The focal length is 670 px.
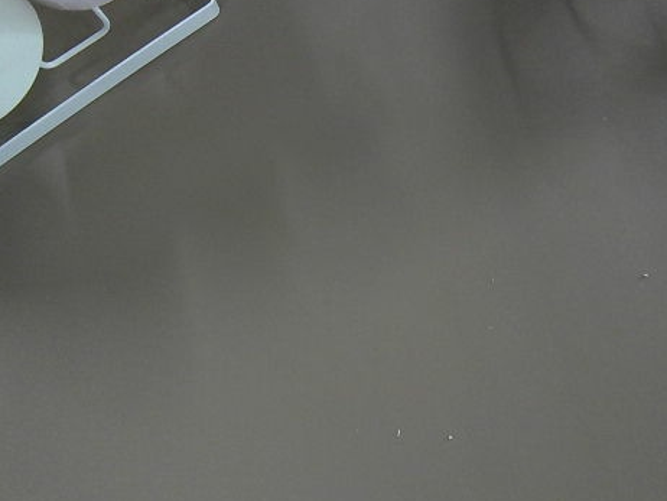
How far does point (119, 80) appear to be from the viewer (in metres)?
0.383

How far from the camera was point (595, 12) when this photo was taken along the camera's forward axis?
1.241 feet

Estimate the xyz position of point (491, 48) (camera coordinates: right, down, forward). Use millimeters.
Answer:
(90, -115, 378)

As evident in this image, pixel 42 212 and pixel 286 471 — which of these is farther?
pixel 42 212

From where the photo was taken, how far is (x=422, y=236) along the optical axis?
365 millimetres

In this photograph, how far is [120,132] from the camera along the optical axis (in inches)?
14.99

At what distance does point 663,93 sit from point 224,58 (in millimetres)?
249

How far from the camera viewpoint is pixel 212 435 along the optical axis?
0.355 meters

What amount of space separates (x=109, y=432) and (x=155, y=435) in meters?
0.024

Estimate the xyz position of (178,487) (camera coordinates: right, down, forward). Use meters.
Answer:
(-0.080, 0.122, 0.352)

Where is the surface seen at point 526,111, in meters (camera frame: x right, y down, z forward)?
(0.108, -0.078, 0.372)

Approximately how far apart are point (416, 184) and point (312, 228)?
0.062 m

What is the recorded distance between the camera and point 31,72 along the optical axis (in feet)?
0.967

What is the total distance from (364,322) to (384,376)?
0.098 feet

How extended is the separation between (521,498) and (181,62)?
0.301 meters

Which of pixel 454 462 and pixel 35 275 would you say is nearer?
pixel 454 462

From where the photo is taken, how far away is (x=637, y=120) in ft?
1.208

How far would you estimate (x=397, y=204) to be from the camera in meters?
0.368

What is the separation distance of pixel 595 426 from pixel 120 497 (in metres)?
0.248

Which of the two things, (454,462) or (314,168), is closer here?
(454,462)

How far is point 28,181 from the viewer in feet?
1.244
